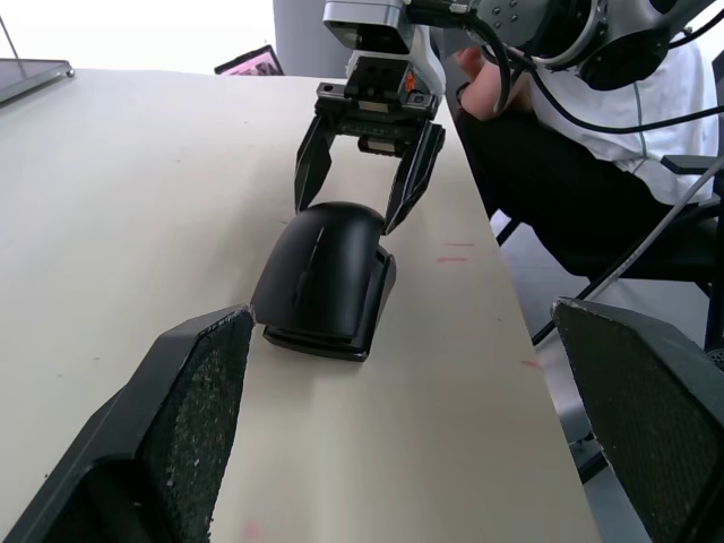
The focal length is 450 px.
Q: Can you tell if point (429, 70) is closer to the camera than point (654, 344)? Answer in JSON.
A: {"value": false}
Q: What distance is there between point (429, 70) and point (550, 141) in centimeters? Answer in JSON.
A: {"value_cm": 74.1}
Q: How do point (335, 312) and point (224, 352) compare, which is closer to the camera? Answer in JSON.
A: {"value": "point (224, 352)"}
Q: How far off is point (462, 160) from whoever took this picture in centimeters? Answer in JSON.
A: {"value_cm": 43.0}
Q: Say the depth of point (550, 141). In centimeters, please. Answer in JSON.
A: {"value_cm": 90.4}
Q: How far is point (301, 364) from where the picture was taken in centimeters? Answer in JSON.
A: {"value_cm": 23.6}
Q: Could you tell me how far apart point (335, 312) and point (301, 364) really are in centimeters? Answer in JSON.
A: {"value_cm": 4.0}
